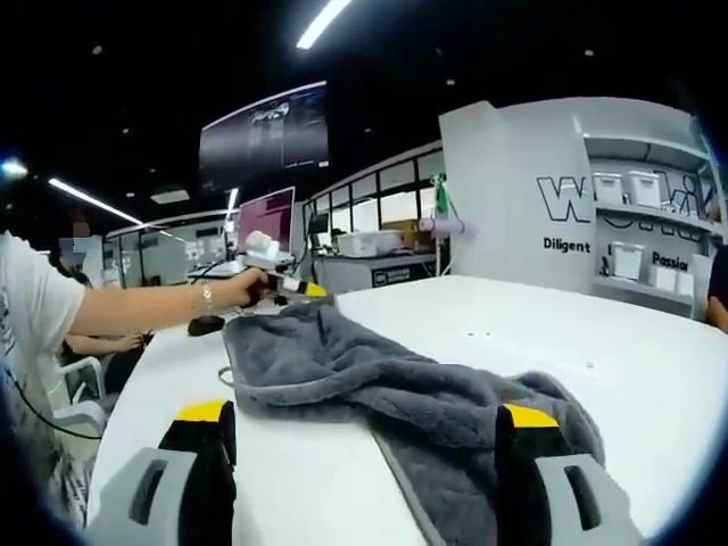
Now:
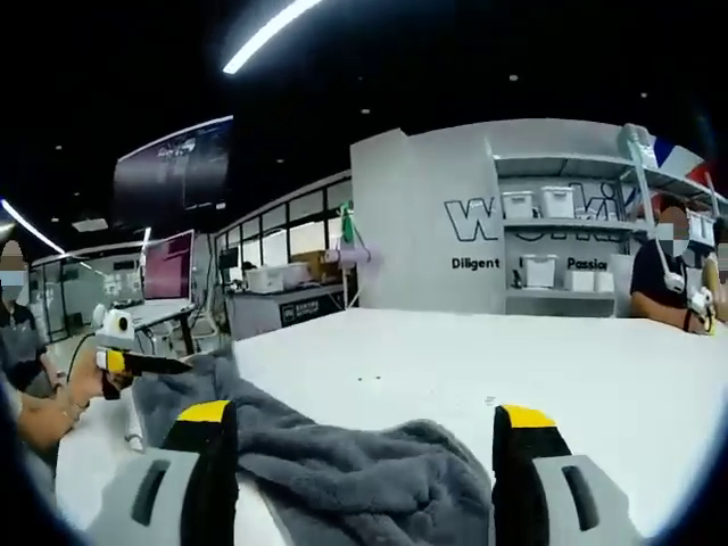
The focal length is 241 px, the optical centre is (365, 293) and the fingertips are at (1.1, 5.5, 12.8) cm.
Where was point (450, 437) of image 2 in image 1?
[562, 390]
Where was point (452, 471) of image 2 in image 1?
[569, 419]
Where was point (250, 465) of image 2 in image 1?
[372, 399]
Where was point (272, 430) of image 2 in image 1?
[402, 363]
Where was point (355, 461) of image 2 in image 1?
[488, 396]
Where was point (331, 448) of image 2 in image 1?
[467, 382]
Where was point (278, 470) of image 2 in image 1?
[406, 402]
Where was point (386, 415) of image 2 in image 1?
[501, 366]
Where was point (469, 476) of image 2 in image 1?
[582, 425]
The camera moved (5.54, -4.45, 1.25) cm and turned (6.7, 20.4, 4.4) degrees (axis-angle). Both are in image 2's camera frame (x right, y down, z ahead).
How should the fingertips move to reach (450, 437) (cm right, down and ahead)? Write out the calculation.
Same point in image 1: (562, 390)
Lens distortion: too large to triangulate
Depth ≈ 22.5 cm
Right of the camera ≈ 9.5 cm
Down from the camera ≈ 16.3 cm
From the fingertips = (right, down, depth) - fingertips = (9.5, 16.3, 22.5) - (1.1, 5.5, 12.8) = (8.4, 10.8, 9.7) cm
Would the fingertips close on that exact spot? no
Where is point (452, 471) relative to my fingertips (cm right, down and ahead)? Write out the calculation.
Same point in image 1: (569, 419)
Lens distortion: too large to triangulate
Depth ≈ 16.4 cm
Right of the camera ≈ 7.8 cm
Down from the camera ≈ 16.1 cm
From the fingertips = (right, down, depth) - fingertips = (7.8, 16.1, 16.4) - (1.1, 5.5, 12.8) = (6.7, 10.6, 3.6) cm
Would the fingertips close on that exact spot? no
